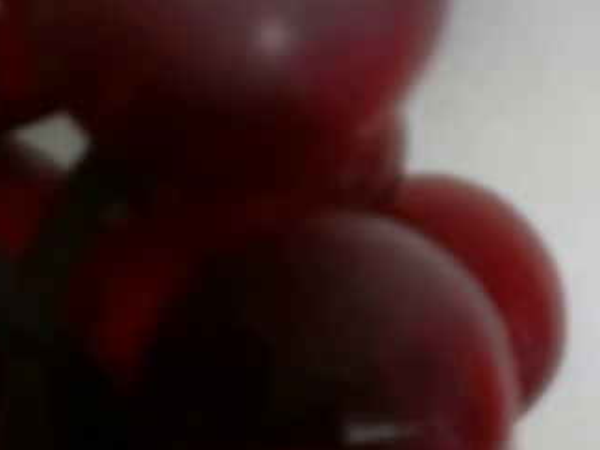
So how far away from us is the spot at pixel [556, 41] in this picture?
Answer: 183 millimeters.
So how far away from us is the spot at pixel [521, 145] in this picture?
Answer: 188 millimeters.
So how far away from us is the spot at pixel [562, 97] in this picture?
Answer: 186 millimeters.
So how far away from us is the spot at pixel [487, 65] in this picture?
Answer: 184 millimeters.
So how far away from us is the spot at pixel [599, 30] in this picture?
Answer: 183 millimeters.
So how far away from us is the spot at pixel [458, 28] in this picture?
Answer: 183 millimeters.
